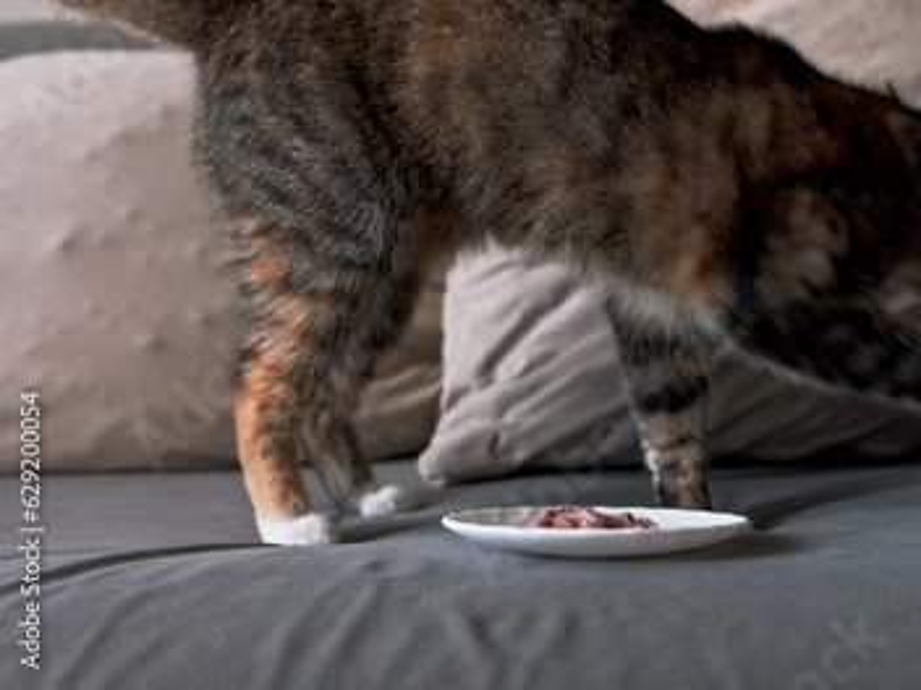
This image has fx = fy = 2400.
**Question:** ok so the spot at <726, 244> and the white plate at <597, 542>, which one is further away from the camera in this shot
Reply in plain English.
**Answer:** Comparing how far the spot at <726, 244> and the white plate at <597, 542> are from the camera, the farther is the spot at <726, 244>.

**Question:** Checking: how far is the white plate at <597, 542> from the spot at <296, 43>? Reply in plain English.
**Answer:** As the crow flies, the white plate at <597, 542> to the spot at <296, 43> is 0.38 meters.

**Question:** How far does the spot at <762, 398> lie from the point of view of this shot? Reply in plain English.
**Answer:** Seen from the camera, the spot at <762, 398> lies at a depth of 1.51 meters.

**Question:** From this vantage point, how far off is the spot at <529, 40>? Reply in plain English.
**Answer:** The image puts the spot at <529, 40> at a depth of 1.40 meters.

**Question:** What's the camera's distance to the spot at <296, 43>? Reply in plain English.
**Answer:** From the lens, the spot at <296, 43> is about 1.38 meters away.

**Question:** What distance separates the spot at <726, 244> from the spot at <762, 398>? Reply in plain English.
**Answer:** The real-world distance between the spot at <726, 244> and the spot at <762, 398> is approximately 0.16 meters.

